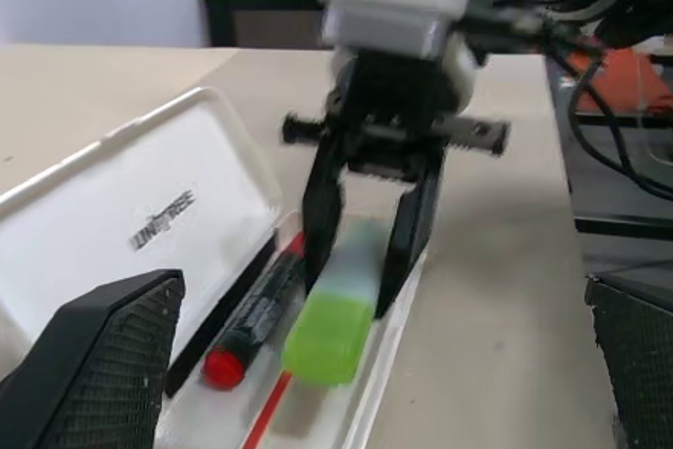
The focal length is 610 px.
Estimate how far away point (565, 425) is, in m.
0.232
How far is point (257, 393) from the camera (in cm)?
24.6
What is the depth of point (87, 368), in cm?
6.7
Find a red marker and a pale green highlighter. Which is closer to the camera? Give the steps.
Red marker: at (260, 319), depth ≈ 26.8 cm
Pale green highlighter: at (330, 329), depth ≈ 22.5 cm
Comparison: 22.5 < 26.8
Closer to the camera: pale green highlighter
